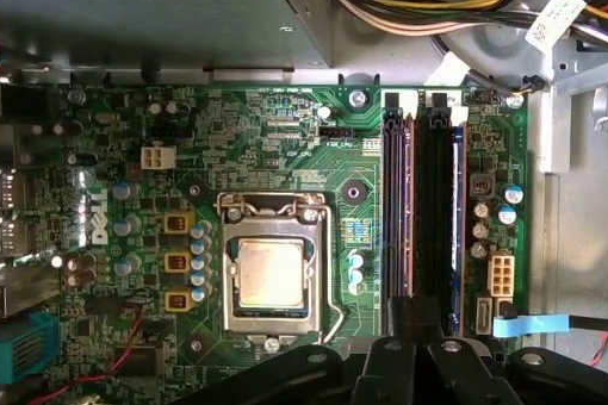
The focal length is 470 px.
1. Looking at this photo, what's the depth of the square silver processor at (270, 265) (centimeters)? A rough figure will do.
22
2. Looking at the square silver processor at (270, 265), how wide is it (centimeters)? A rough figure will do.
3
